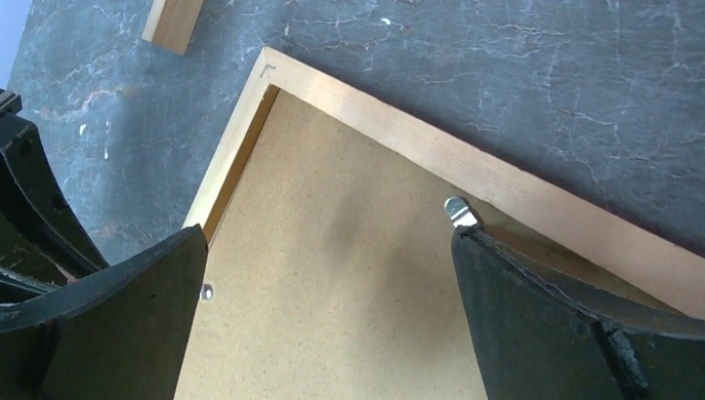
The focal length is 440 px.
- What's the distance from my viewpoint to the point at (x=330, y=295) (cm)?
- About 18.5 cm from the camera.
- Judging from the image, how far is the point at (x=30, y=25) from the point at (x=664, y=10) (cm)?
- Looks like 51.5 cm.
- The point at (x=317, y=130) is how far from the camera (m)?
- Roughly 0.195 m from the viewpoint.
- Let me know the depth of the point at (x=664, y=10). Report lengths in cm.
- It's about 14.0 cm away.
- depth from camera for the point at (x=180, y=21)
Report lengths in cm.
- It's roughly 26.2 cm from the lens.
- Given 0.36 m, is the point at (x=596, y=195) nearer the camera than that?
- yes
